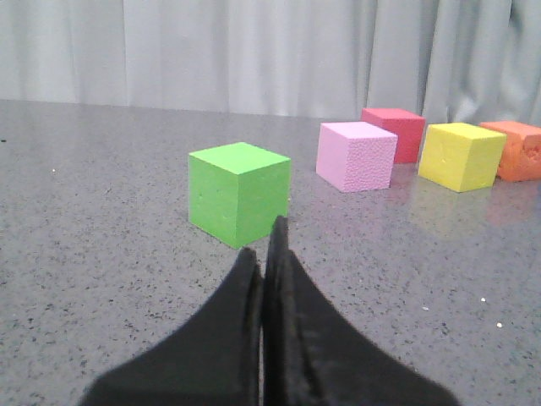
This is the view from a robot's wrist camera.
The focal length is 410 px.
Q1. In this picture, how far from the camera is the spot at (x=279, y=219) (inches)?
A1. 5.2 in

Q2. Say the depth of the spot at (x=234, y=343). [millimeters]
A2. 67 mm

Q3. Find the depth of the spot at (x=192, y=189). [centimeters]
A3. 34.0 cm

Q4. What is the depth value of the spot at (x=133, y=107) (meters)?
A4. 0.770 m

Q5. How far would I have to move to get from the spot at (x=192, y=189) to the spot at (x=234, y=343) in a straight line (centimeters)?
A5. 27.9 cm

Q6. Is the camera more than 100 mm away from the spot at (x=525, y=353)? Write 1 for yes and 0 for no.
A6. 1

